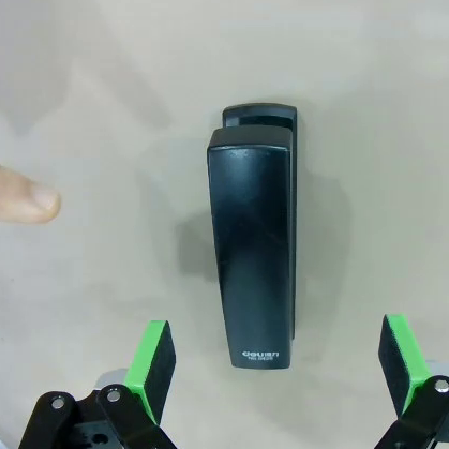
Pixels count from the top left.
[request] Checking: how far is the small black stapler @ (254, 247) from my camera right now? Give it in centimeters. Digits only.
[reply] 13.7
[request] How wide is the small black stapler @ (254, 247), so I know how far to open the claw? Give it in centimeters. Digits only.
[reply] 2.9
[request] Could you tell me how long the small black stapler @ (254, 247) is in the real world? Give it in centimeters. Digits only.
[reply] 11.9
